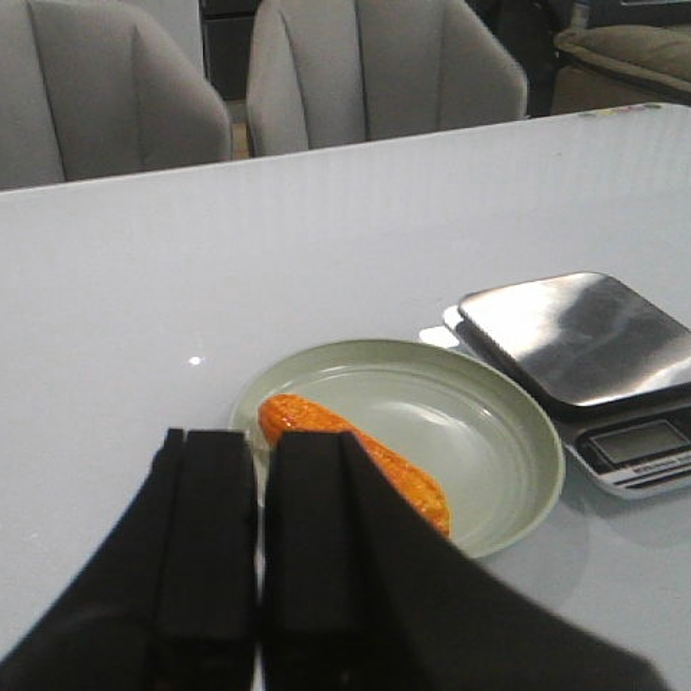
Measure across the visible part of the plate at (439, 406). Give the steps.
Real size ≈ 19.8 cm
Edges: (252, 383), (561, 487)
Size in pixels = √((561 − 252)² + (487 − 383)²) = 326 px
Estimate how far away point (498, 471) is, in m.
0.43
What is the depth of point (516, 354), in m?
0.48
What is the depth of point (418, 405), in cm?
48.3
